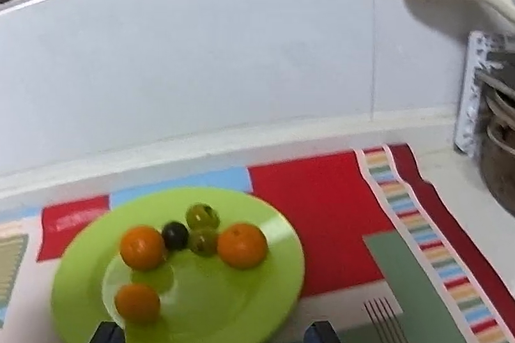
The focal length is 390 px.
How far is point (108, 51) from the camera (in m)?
0.352
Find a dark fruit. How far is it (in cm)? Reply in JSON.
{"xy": [174, 232], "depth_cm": 35.2}
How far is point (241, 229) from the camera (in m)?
0.321
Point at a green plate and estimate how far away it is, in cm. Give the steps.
Location: (220, 313)
Endpoints: (51, 306), (304, 260)
Size in pixels = √((304 - 51)² + (306 - 260)²) = 257 px
Actual size ≈ 21.4 cm
Distance from the camera = focal length × actual size / size in pixels = 390 × 21.4 / 257 = 32.5 cm
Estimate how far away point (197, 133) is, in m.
0.421
